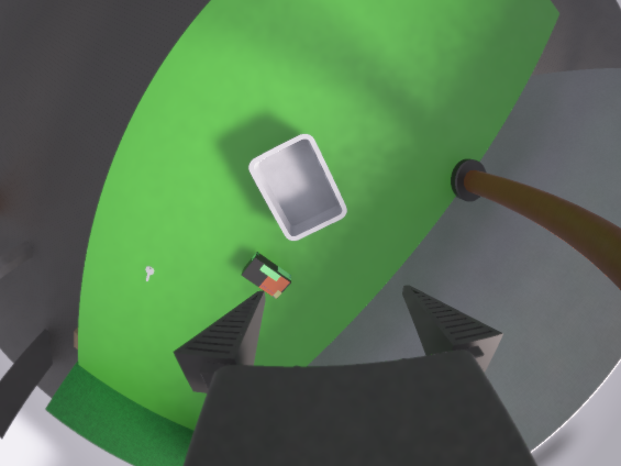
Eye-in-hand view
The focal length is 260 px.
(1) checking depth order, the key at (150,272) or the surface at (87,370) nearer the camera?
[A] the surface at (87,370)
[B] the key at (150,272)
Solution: B
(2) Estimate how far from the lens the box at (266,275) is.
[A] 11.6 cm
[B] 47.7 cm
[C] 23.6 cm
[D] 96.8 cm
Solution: B
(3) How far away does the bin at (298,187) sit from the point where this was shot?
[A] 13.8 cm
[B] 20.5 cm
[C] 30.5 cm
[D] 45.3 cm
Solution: D
